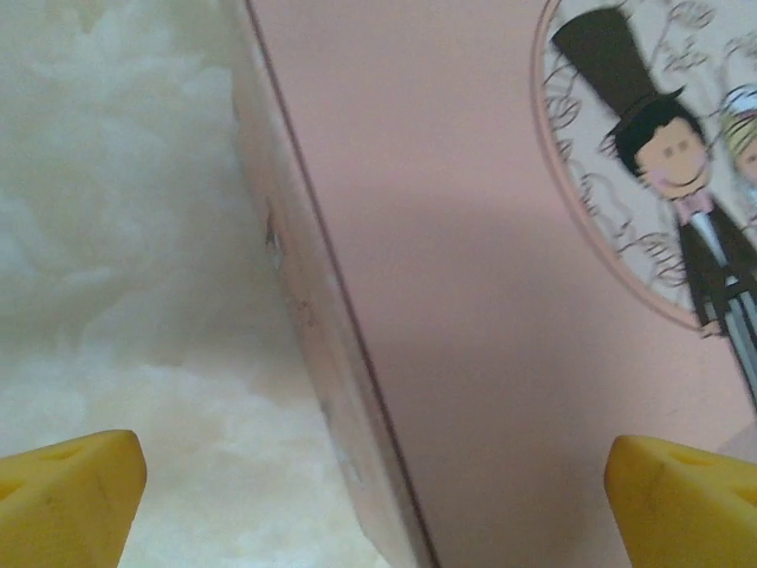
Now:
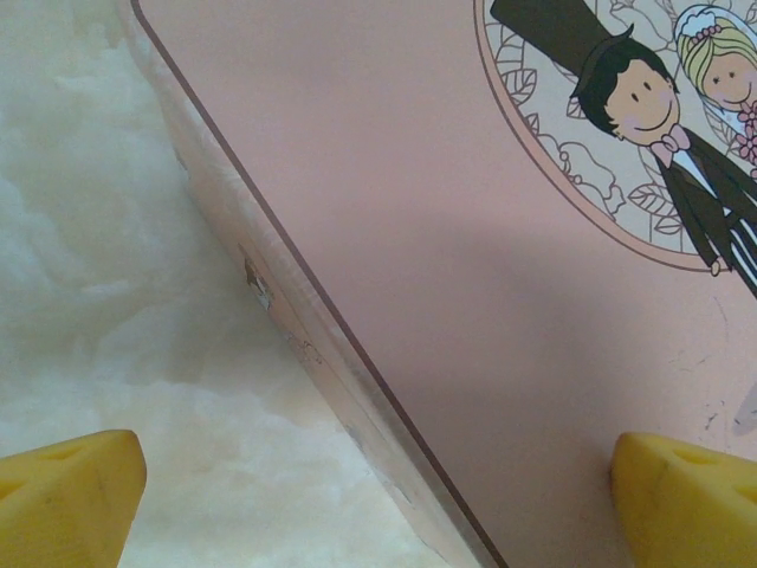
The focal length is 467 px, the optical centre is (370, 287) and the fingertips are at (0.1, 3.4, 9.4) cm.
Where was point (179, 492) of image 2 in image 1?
[167, 473]
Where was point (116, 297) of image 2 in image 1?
[98, 284]
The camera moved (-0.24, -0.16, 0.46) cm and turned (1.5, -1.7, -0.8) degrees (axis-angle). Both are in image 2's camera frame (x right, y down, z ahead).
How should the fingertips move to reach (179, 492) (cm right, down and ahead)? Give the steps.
Match in image 1: (167, 473)
Lens distortion: small, but the parallax is too slight for a reliable depth
Depth ≈ 14.8 cm
Right of the camera = (x - centre x) · depth / focal length = (179 - 370) · 14.8 / 467 = -6.1 cm
Down from the camera = (y - centre y) · depth / focal length = (492 - 287) · 14.8 / 467 = 6.5 cm
From the fingertips = (right, down, depth) - fingertips = (-6.1, 6.5, 14.8) - (0.1, 3.4, 9.4) = (-6.2, 3.1, 5.4) cm
Is that point where the fingertips would close? no
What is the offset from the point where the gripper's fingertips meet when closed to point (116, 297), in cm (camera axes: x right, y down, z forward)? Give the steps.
Match in image 1: (98, 284)
Lens distortion: small
Without the rotation = (98, 284) rotated by (-1.5, 1.7, 0.8) degrees = (116, 293)
Disparity in y = 293 - 297 = -4 px, too small to triangulate
Depth ≈ 15.5 cm
Right of the camera = (x - centre x) · depth / focal length = (116 - 370) · 15.5 / 467 = -8.4 cm
Down from the camera = (y - centre y) · depth / focal length = (297 - 287) · 15.5 / 467 = 0.3 cm
From the fingertips = (right, down, depth) - fingertips = (-8.4, 0.3, 15.5) - (0.1, 3.4, 9.4) = (-8.5, -3.1, 6.1) cm
Is that point where the fingertips would close? no
